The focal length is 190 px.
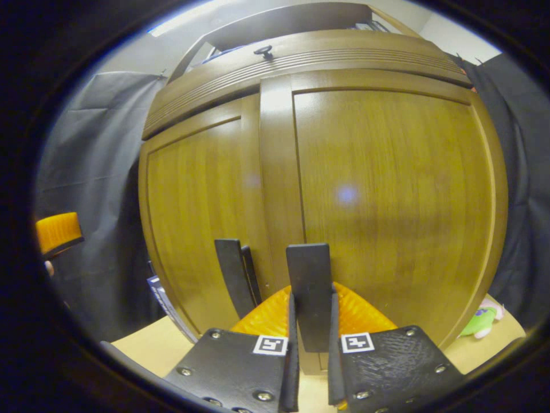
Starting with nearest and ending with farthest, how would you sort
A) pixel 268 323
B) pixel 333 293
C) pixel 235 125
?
pixel 268 323 → pixel 333 293 → pixel 235 125

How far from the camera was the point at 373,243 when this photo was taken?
0.477 ft

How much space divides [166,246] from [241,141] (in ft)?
0.73

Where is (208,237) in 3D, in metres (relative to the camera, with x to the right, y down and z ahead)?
(-0.084, 0.043, 0.217)

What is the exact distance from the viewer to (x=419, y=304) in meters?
0.13

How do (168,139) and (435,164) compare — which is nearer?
(435,164)

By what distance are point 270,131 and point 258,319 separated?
175 mm

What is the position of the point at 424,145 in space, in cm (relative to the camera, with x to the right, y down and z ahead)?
(13.3, -6.7, 11.9)

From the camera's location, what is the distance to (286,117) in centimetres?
16.0

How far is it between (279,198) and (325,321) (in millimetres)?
127

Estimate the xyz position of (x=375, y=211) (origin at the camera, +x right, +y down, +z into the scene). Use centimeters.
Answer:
(8.7, 0.5, 14.3)

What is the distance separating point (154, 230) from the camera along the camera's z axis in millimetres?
269

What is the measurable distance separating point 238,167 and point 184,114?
6.21 inches

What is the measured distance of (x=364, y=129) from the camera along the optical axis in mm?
139

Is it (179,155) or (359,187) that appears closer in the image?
(359,187)

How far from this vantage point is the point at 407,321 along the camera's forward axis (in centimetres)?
13.3

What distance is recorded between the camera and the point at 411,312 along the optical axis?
0.433ft

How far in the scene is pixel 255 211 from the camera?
184 millimetres

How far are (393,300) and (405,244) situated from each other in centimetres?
7.5

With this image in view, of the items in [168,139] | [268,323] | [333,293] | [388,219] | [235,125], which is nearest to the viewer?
[268,323]

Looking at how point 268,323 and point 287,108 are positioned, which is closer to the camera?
point 268,323

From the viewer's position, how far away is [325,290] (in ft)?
0.38

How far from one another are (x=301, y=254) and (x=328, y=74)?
0.666 feet
